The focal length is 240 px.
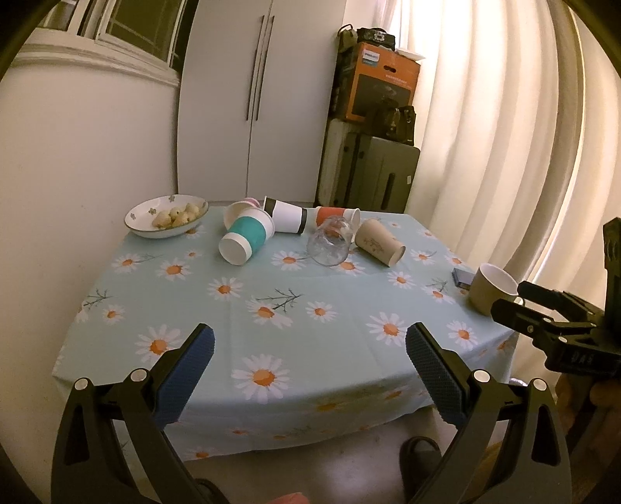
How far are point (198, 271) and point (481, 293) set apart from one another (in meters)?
0.49

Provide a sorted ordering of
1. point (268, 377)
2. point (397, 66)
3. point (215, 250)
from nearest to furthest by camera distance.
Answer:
point (268, 377) < point (215, 250) < point (397, 66)

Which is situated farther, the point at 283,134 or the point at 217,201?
the point at 217,201

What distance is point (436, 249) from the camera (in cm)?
56.3

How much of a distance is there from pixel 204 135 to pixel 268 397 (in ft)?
5.24

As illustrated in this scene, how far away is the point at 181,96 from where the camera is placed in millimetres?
1109

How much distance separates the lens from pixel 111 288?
0.28m

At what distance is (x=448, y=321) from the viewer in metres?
0.34

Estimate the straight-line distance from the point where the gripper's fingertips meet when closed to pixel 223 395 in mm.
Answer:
156

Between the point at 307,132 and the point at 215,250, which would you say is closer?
the point at 215,250

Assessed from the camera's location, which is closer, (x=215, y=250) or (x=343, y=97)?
(x=215, y=250)

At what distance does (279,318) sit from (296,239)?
0.22 meters

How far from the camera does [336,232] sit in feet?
1.53

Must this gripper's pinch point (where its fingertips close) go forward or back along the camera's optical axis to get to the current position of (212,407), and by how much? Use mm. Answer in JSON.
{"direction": "forward", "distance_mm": 66}

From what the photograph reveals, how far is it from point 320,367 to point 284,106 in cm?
157.1

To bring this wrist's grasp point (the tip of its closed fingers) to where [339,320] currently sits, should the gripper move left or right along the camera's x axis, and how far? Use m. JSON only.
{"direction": "right", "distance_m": 0.039}

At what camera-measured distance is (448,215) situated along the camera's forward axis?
109.2 cm

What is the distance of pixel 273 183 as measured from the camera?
1.62 metres

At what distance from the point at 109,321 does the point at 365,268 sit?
438mm

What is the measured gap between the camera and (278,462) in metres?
0.43

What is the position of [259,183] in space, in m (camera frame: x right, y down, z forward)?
(-0.362, -0.533, 1.605)

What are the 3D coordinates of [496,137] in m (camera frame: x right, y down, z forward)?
(0.800, -0.531, 0.704)

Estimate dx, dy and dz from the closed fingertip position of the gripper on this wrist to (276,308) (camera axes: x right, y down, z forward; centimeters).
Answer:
(-4.7, 3.2, 19.5)

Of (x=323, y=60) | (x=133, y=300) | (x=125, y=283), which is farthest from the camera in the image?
(x=323, y=60)

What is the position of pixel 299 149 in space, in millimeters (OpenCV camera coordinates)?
(-82, -759, 1531)

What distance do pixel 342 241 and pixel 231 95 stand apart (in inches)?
54.23

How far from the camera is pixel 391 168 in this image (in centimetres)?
120.5
